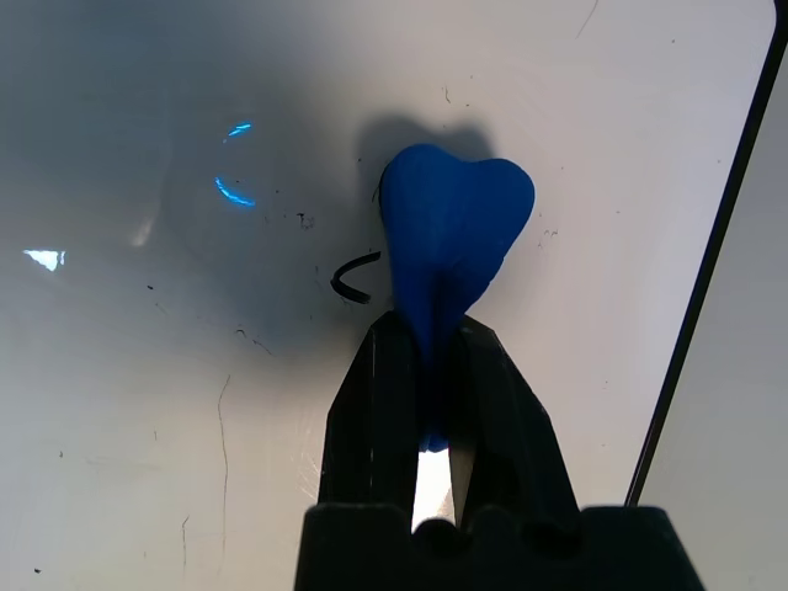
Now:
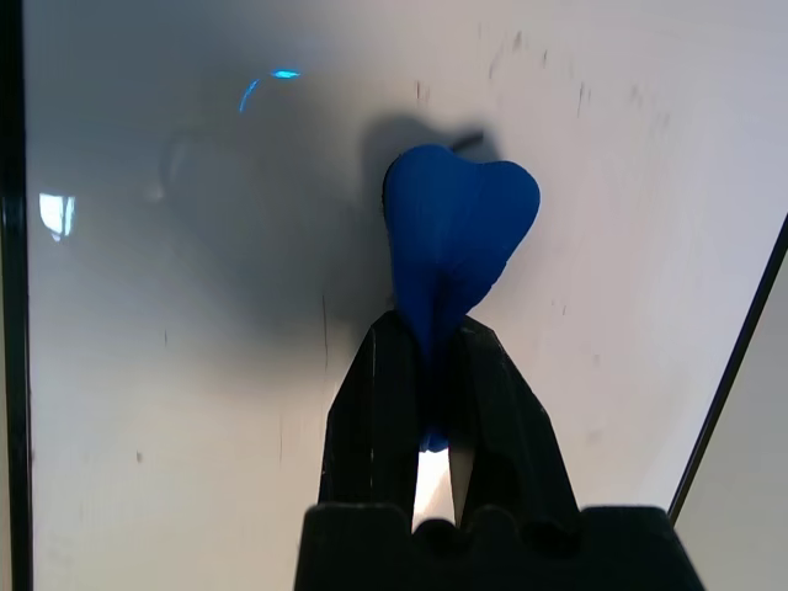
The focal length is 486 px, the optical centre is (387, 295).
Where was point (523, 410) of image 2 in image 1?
on the gripper
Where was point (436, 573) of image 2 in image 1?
on the gripper
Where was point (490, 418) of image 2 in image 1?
on the gripper
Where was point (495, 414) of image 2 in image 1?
on the gripper
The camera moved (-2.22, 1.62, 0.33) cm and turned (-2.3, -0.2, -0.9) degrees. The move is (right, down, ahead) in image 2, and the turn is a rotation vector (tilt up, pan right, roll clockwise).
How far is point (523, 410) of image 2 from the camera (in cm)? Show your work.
Same point in image 1: it moves with the camera, so can't triangulate
Depth by eye: about 8.3 cm
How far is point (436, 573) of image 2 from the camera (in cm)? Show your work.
Same point in image 1: it moves with the camera, so can't triangulate
Depth by eye: about 5.6 cm
